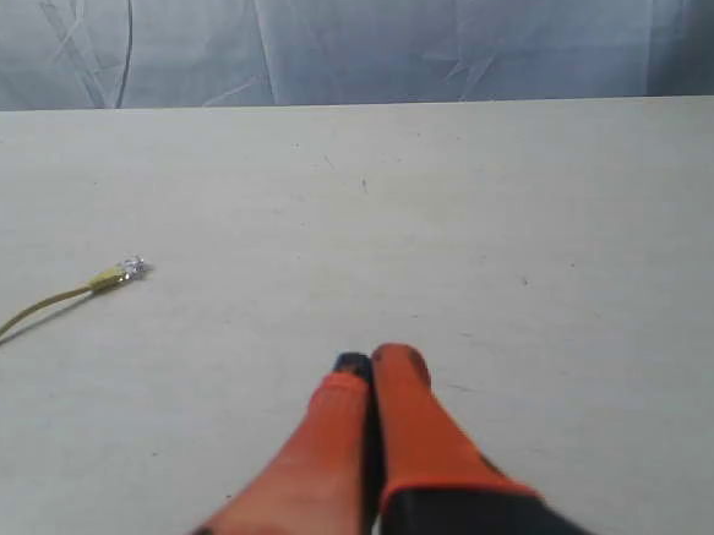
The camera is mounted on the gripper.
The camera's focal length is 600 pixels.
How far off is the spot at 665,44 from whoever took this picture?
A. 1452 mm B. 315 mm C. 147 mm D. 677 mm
D

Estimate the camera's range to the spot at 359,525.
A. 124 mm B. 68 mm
B

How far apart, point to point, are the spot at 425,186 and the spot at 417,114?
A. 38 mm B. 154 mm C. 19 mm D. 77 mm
B

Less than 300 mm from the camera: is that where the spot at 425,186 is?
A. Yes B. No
B

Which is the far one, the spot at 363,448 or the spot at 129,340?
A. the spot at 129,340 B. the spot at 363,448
A

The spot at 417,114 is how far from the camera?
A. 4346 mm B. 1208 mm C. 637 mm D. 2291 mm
C

